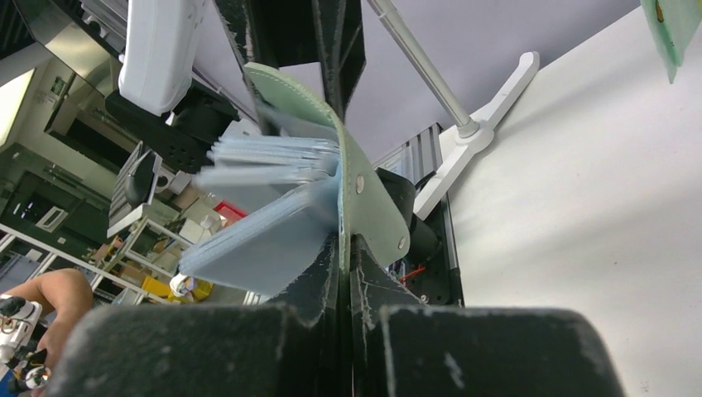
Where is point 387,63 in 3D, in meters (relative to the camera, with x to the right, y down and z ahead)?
(0.073, -0.257, 0.672)

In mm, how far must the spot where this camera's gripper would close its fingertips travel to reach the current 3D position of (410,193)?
336

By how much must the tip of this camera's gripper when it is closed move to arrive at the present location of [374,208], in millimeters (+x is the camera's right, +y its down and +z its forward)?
(13, -13, 7)

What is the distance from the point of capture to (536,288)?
39.2 centimetres

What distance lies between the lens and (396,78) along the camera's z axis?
69.3cm

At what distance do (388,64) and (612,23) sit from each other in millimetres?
364

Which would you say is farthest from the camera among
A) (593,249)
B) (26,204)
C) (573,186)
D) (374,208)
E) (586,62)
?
(26,204)

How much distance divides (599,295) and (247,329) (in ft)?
1.335

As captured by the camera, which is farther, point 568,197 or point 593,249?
point 568,197

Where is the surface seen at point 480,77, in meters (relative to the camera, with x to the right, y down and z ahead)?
(0.245, -0.229, 0.666)

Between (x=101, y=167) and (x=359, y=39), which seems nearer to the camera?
(x=359, y=39)

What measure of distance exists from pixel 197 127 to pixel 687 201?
515mm

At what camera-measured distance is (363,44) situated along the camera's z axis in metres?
0.220

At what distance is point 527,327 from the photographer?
3.3cm

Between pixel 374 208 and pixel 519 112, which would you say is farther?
pixel 519 112

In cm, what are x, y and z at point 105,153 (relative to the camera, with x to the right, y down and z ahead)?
(-322.7, -61.5, 470.2)

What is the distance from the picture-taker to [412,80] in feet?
2.265

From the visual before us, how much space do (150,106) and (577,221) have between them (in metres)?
0.493

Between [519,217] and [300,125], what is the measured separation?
0.397m

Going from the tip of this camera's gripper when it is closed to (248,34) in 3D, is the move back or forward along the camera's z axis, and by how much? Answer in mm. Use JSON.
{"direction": "forward", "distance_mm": 24}

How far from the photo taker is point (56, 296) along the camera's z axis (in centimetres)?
88.9

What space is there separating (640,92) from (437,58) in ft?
1.044

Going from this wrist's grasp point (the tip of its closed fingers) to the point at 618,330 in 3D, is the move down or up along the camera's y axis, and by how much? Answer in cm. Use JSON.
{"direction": "down", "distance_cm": 10.0}

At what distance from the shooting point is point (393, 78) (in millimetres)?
693

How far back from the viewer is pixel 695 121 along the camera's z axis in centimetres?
37.3

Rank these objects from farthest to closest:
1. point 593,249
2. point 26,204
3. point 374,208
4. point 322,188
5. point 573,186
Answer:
1. point 26,204
2. point 573,186
3. point 593,249
4. point 374,208
5. point 322,188

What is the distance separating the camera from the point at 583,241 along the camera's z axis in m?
0.385
